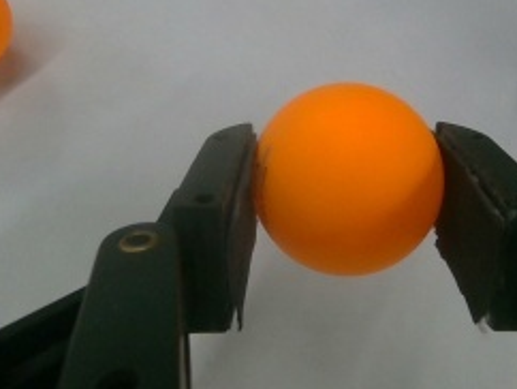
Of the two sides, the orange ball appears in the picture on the right.
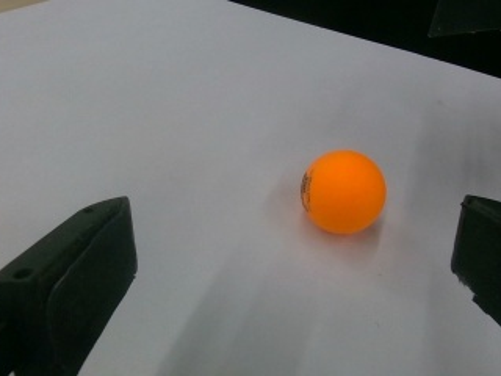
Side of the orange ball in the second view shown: right.
